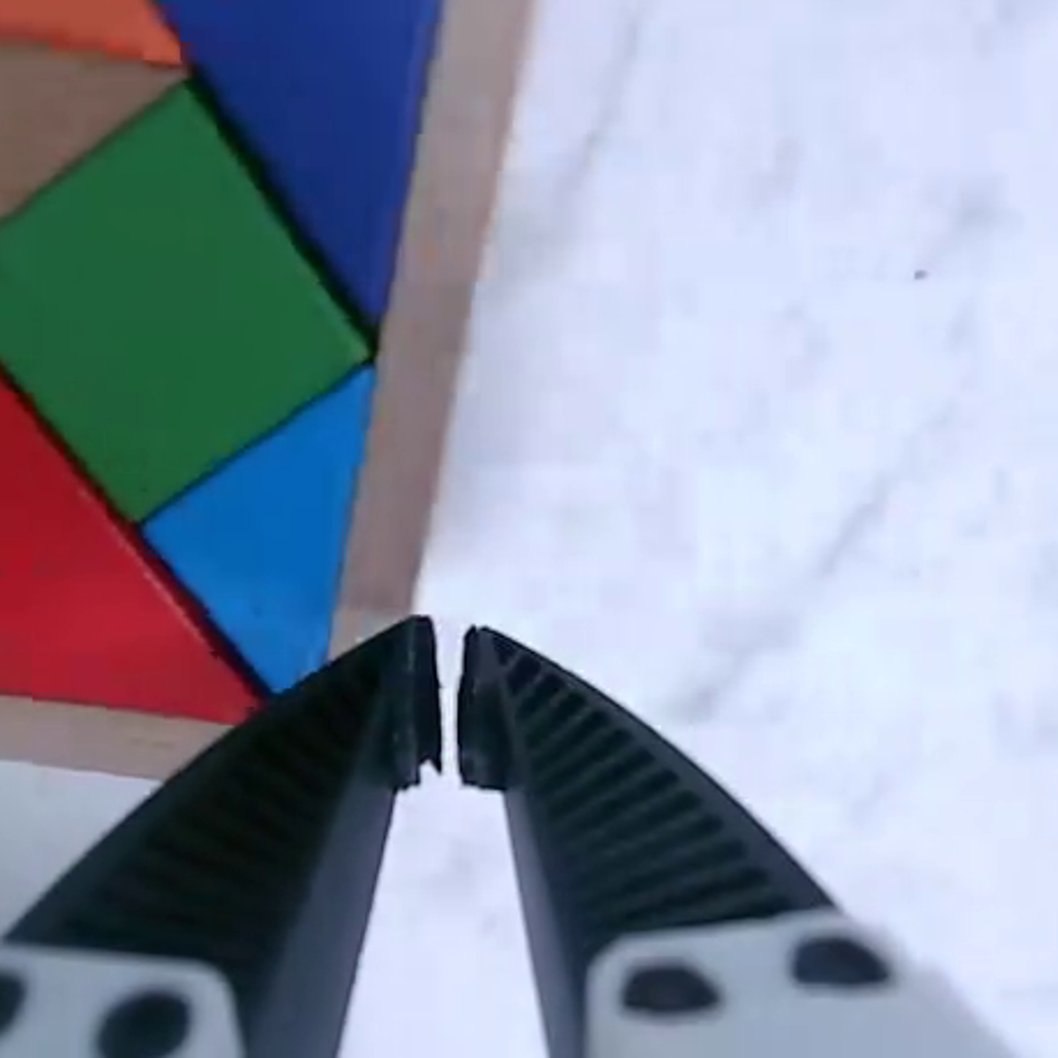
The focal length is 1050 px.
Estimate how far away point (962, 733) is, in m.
0.148
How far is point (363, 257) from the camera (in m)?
0.122
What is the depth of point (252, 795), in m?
0.099
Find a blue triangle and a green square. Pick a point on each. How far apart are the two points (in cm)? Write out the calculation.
Blue triangle: at (252, 537), depth ≈ 13.2 cm
Green square: at (144, 296), depth ≈ 12.3 cm
Gap in the image plane ≈ 3.1 cm
Depth gap = 13.2 - 12.3 = 0.9 cm
Distance = √(gap in the image plane² + depth gap²) = √(3.1² + 0.9²) = 3.2 cm
